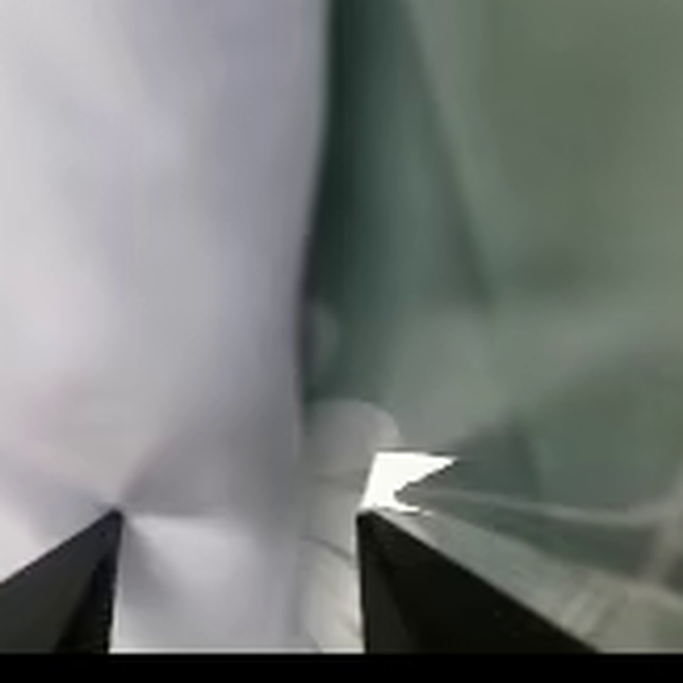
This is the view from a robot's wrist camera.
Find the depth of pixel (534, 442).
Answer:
roughly 153 mm
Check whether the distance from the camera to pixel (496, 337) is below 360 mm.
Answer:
yep
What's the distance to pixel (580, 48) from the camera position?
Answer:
roughly 120 mm
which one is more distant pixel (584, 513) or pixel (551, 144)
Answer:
pixel (584, 513)
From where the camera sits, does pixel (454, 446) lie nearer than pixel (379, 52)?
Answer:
nope
